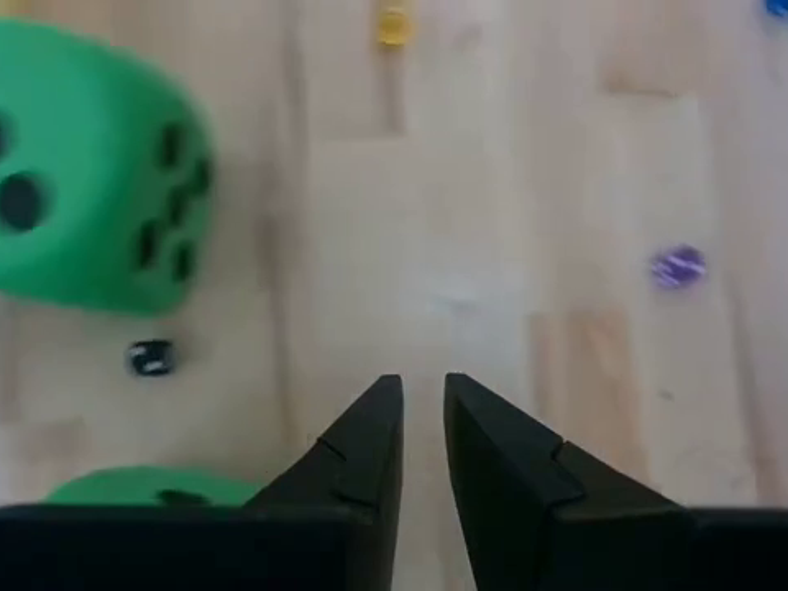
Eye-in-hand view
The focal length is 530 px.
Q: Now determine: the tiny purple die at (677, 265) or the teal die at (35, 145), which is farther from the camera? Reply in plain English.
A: The tiny purple die is more distant.
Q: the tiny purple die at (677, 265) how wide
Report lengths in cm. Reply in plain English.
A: 2.1cm wide.
